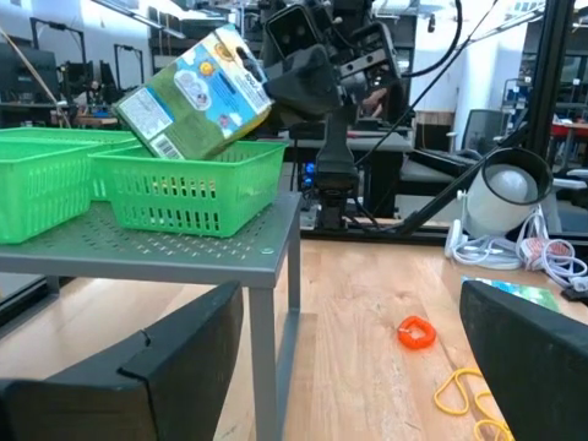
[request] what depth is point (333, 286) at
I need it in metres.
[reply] 0.578
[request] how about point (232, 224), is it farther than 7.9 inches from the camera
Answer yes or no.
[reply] yes
